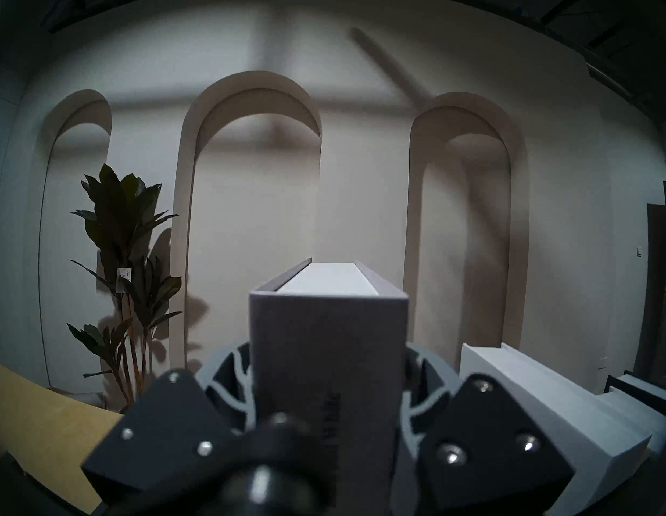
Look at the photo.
Query: need distance the grey book near [328, 342] to the spot at [492, 199]
(1) 2.96 m
(2) 1.94 m
(3) 4.50 m
Result: 2
Query: need distance the spot at [235, 297] to the spot at [388, 373]
(1) 3.03 m
(2) 1.63 m
Result: 2
Query: need distance the spot at [319, 212] to the spot at [526, 38]
(1) 1.20 m
(2) 2.03 m
Result: 2
Query: need distance the spot at [459, 138] to the spot at [84, 169]
(1) 1.66 m
(2) 2.56 m
Result: 2
Query: Find the distance between the spot at [84, 169] and the camera.
(1) 0.73 m
(2) 1.49 m
(3) 3.05 m
Result: 2
Query: What's the camera depth reading for the grey book near [328, 342]?
(1) 0.16 m
(2) 0.08 m
Result: 2
